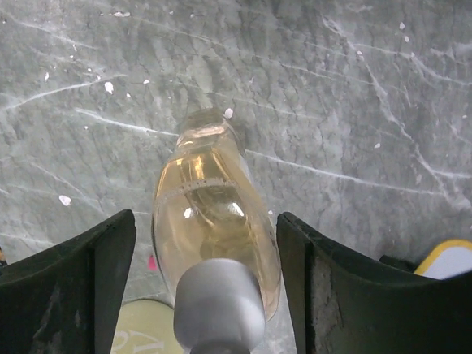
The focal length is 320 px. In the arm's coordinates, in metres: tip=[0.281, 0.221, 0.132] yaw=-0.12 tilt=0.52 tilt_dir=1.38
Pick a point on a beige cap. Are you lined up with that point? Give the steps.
Beige cap: pixel (145, 348)
Spot straight below the gripper: (211, 213)
Error right in the picture ≈ -0.054 m
Error up in the picture ≈ -0.157 m
Picture right, in the arm's axes = (cos(yaw), sin(yaw)) = (cos(-0.12), sin(-0.12)) = (0.993, -0.120)
Picture up, in the arm's axes = (-sin(yaw), cos(yaw)) = (0.120, 0.993)
Move = error right × picture right + error up × picture up = -0.054 × (0.993, -0.120) + (-0.157) × (0.120, 0.993) = (-0.072, -0.149) m
Target = tip + move = (0.281, 0.221) + (-0.072, -0.149) = (0.209, 0.072) m
Length of the move = √((-0.072)² + (-0.149)²) = 0.165 m
Lined up (within 0.02 m)? 0.165 ≥ 0.02, so no
